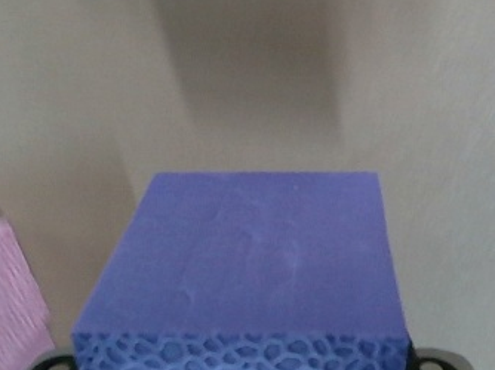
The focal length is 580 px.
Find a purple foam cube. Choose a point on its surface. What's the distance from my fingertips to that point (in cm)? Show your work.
Where the fingertips would meet: pixel (262, 337), depth ≈ 16.4 cm
Purple foam cube: pixel (242, 336), depth ≈ 9.9 cm
Forward = object depth − fingertip depth = 9.9 − 16.4 = -6.5 cm
Right of the fingertips ≈ 0.1 cm
Down from the fingertips ≈ -2.5 cm
Distance = √(forward² + right² + down²) = √((-6.5)² + 0.1² + (-2.5)²) = 7.0 cm
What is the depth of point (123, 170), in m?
0.26
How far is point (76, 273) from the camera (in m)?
0.29
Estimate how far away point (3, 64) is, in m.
0.25
